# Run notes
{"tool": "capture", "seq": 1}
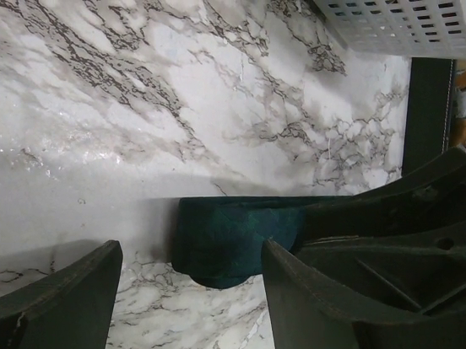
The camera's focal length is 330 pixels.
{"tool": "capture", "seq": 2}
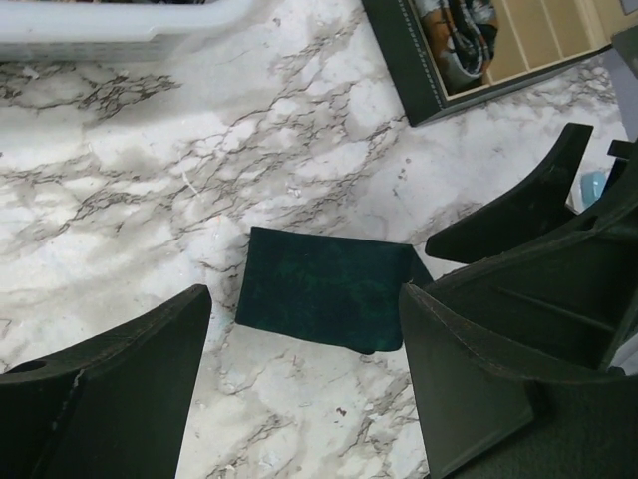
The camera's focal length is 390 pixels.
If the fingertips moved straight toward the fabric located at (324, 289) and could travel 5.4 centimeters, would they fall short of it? yes
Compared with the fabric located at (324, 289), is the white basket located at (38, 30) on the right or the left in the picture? left
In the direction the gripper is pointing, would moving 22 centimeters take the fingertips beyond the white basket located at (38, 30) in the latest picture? yes
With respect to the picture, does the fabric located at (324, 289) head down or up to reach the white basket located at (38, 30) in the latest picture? up
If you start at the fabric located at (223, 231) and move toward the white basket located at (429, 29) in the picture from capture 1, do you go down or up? up
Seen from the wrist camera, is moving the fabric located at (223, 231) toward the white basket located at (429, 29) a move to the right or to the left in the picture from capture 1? right
